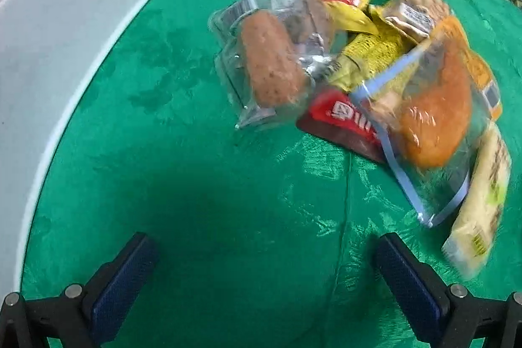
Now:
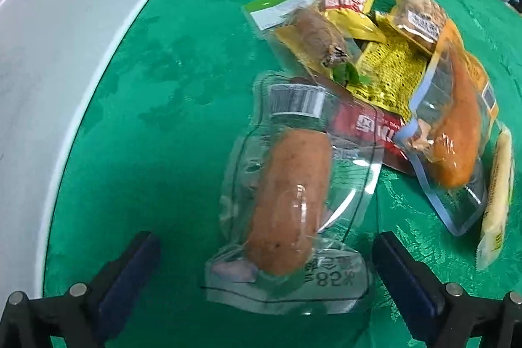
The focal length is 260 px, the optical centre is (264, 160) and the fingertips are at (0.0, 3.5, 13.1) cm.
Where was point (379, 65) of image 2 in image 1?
[365, 55]
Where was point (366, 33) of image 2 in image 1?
[357, 25]
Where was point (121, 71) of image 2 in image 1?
[119, 58]
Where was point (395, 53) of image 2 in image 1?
[385, 44]
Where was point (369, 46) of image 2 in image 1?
[358, 37]
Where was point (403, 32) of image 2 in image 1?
[393, 24]
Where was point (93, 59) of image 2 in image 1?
[96, 46]
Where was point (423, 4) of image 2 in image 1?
out of view
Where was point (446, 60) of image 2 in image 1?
[438, 45]
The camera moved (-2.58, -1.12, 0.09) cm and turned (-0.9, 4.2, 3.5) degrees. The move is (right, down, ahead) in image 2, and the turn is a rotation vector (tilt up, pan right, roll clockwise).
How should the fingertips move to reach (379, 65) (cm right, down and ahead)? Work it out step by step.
Match in image 1: (365, 55)
Lens distortion: too large to triangulate
Depth by eye: about 15.0 cm
Right of the camera: about 7.5 cm
Down from the camera: about -6.2 cm
From the fingertips = (right, down, depth) - fingertips = (7.5, -6.2, 15.0) - (0.0, 3.5, 13.1) = (7.5, -9.7, 1.9) cm
Would the fingertips close on that exact spot? no
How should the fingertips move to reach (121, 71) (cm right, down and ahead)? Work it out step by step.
Match in image 1: (119, 58)
Lens distortion: too large to triangulate
Depth by eye: about 15.6 cm
Right of the camera: about -10.1 cm
Down from the camera: about -6.3 cm
From the fingertips = (right, down, depth) - fingertips = (-10.1, -6.3, 15.6) - (0.0, 3.5, 13.1) = (-10.1, -9.8, 2.5) cm
Would the fingertips close on that exact spot? no
